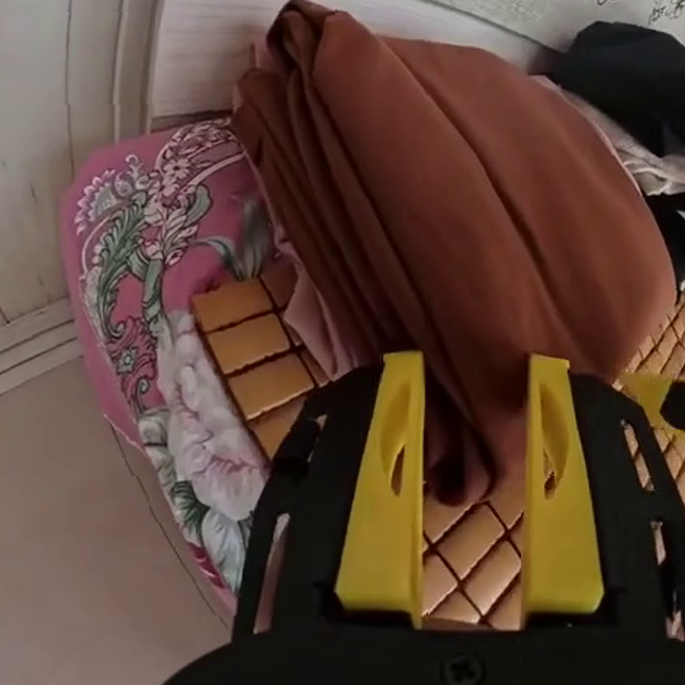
Prompt: is the camera less than 5 inches away from point (x=156, y=212)
Response: No.

Prompt: Measure the straight-line distance from point (x=392, y=28) to point (x=630, y=61). (Unit: inches) Digits only.
Response: 11.1

Prompt: Okay, how far behind point (x=254, y=486) does point (x=665, y=128) sit (inches)? Digits only.
Response: 3.2

Prompt: So which is further, point (x=167, y=360) or point (x=392, y=28)?
Response: point (x=392, y=28)

Prompt: Give the depth of point (x=295, y=341) relative to the camera. (Unit: inches) Digits only.
Response: 9.9

Prompt: Measure how far point (x=665, y=128) and point (x=167, y=360) are from each other. (Unit: inches) Digits only.
Response: 19.8

Prompt: What's the camera depth reading for point (x=630, y=61) (inches)? Digits only.
Response: 12.8

